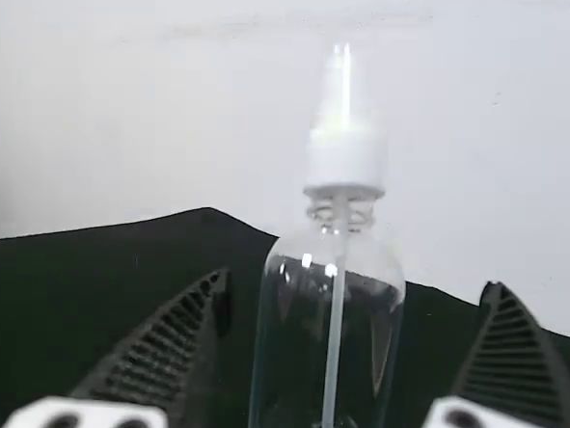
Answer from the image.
the surface at x=543, y=187 camera depth (cm): 33.6
d(the surface at x=454, y=101, the surface at x=440, y=120) (cm): 1.8
the surface at x=454, y=101 depth value (cm): 37.1
the surface at x=440, y=120 depth (from camera) (cm): 38.0
farther item, the surface at x=502, y=166 vs the surface at x=387, y=90: surface at x=387, y=90
the surface at x=565, y=288 camera distance (cm): 33.2
